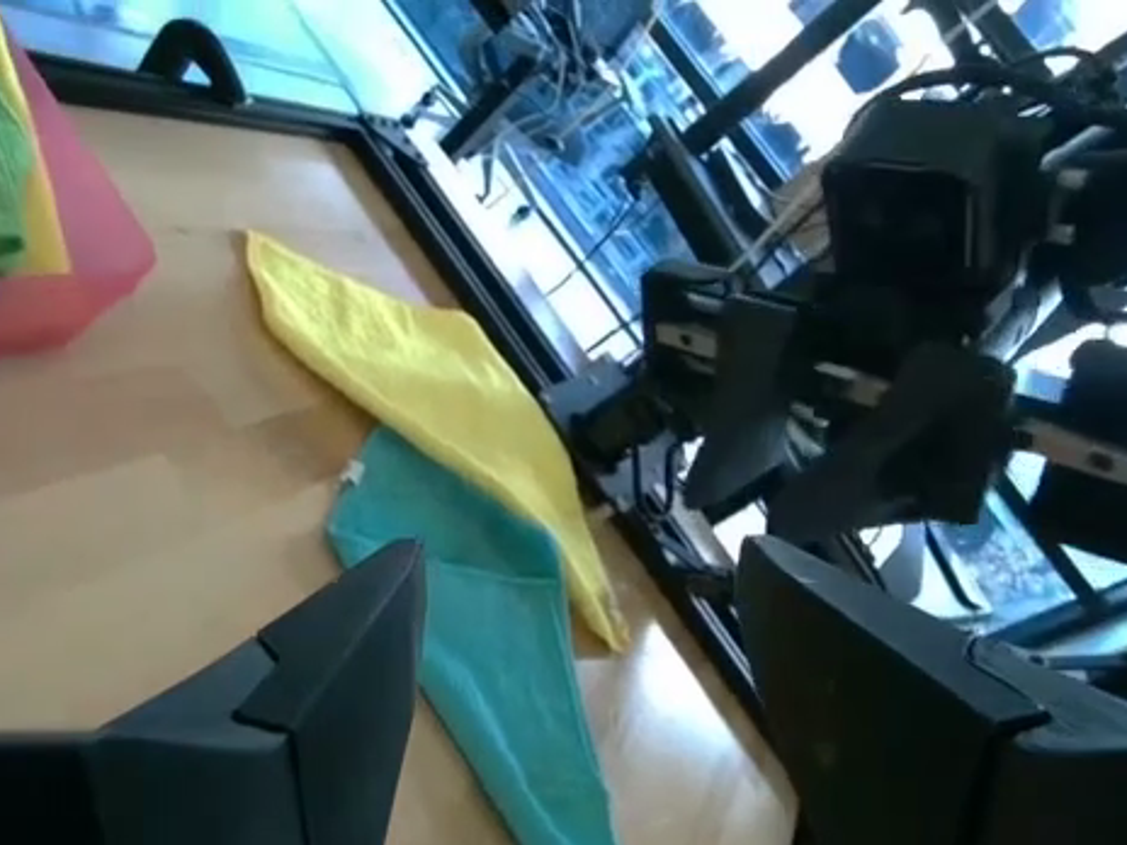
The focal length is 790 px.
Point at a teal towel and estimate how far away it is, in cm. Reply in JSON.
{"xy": [496, 676], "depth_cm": 47.6}
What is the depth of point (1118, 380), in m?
0.218
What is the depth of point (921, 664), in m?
0.069
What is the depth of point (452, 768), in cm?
42.6
